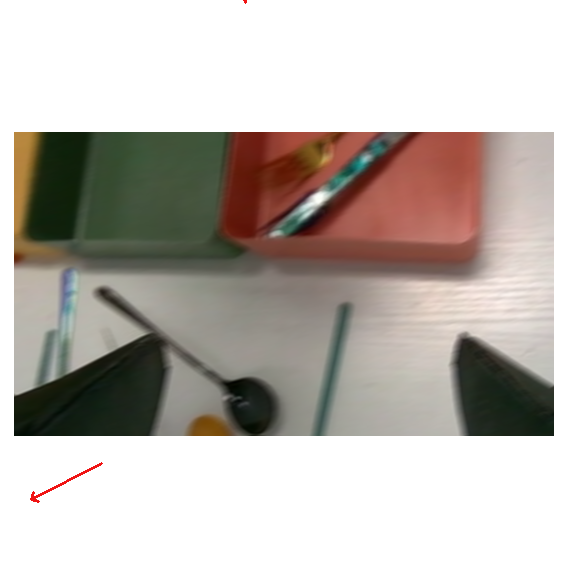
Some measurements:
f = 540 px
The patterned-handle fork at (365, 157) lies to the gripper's right.
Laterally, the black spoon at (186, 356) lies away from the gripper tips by 4.5 inches left.
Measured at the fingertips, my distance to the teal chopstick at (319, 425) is 10.5 inches.
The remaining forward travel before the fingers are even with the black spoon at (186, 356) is 6.0 inches.
